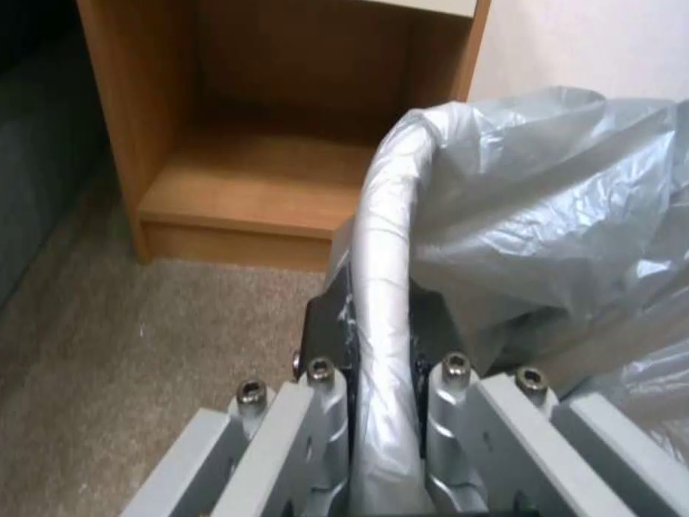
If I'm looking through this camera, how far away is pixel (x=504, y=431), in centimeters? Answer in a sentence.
The camera sees pixel (x=504, y=431) at a depth of 7.7 cm.

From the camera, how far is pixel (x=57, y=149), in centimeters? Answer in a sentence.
The camera is separated from pixel (x=57, y=149) by 49.5 cm.

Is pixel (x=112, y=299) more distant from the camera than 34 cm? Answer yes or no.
yes

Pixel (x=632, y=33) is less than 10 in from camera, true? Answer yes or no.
no

